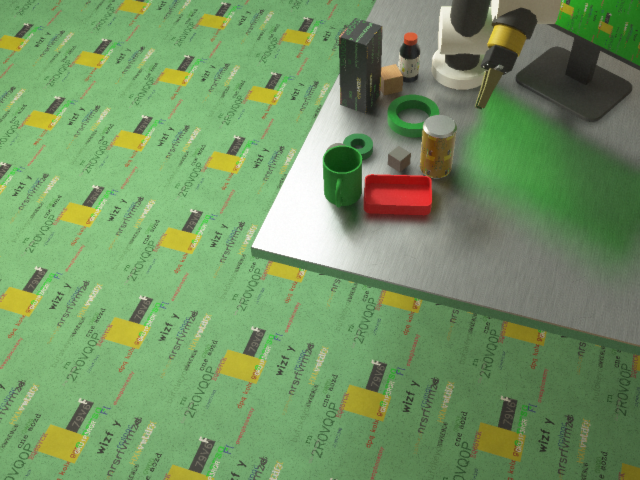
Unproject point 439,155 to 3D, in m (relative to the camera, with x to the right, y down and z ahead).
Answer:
(0.238, -0.168, 1.622)

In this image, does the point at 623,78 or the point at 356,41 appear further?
the point at 623,78

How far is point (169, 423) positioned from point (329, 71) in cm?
144.2

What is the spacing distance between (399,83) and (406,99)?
5.4 cm

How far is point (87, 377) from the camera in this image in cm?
217.2

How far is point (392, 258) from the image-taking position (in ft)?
5.08

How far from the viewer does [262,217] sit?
2.51 metres

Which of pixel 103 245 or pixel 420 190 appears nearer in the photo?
pixel 420 190

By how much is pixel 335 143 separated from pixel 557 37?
0.67 m

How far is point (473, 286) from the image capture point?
150.2 cm

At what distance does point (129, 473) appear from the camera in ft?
6.55

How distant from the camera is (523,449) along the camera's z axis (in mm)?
2002

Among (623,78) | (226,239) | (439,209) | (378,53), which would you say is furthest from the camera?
(226,239)

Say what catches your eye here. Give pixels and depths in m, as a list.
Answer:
- tray [397, 194]: 1.650 m

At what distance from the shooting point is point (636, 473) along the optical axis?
76.92 inches

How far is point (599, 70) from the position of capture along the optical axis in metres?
1.86

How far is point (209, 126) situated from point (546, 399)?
1424 millimetres

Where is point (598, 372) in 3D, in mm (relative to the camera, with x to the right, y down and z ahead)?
(728, 346, 2130)
